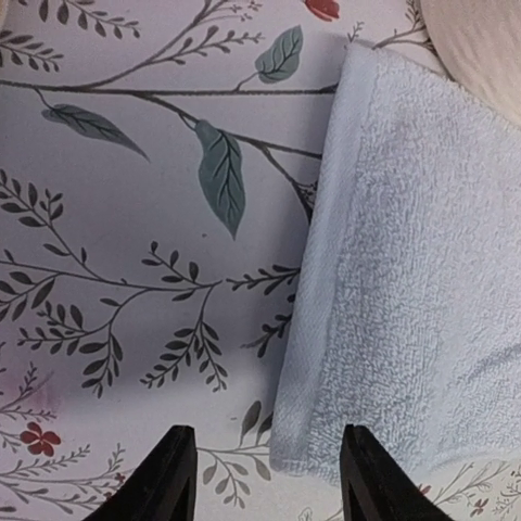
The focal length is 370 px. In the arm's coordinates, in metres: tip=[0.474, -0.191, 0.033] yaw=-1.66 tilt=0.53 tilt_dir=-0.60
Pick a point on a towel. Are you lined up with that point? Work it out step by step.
Towel: pixel (456, 325)
Spot straight below the gripper: (246, 404)
Offset right in the image ≈ 0.086 m
Offset up in the image ≈ 0.023 m
Image right, in the arm's axes = (cos(yaw), sin(yaw)) = (cos(-1.66), sin(-1.66)) = (-0.089, -0.996)
Image up, in the arm's axes = (-sin(yaw), cos(yaw)) = (0.996, -0.089)
Move = offset right · image right + offset up · image up = 0.086 · (-0.089, -0.996) + 0.023 · (0.996, -0.089) = (0.015, -0.088) m
Target = tip + move = (0.474, -0.191) + (0.015, -0.088) = (0.489, -0.279) m
Length of the move = √(0.015² + (-0.088)²) = 0.089 m
Lined up (within 0.02 m)? 0.089 ≥ 0.02, so no
